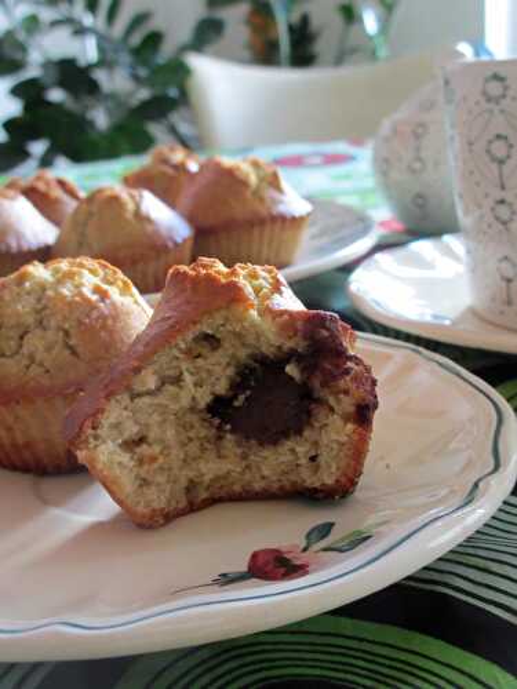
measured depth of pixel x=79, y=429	27.6 cm
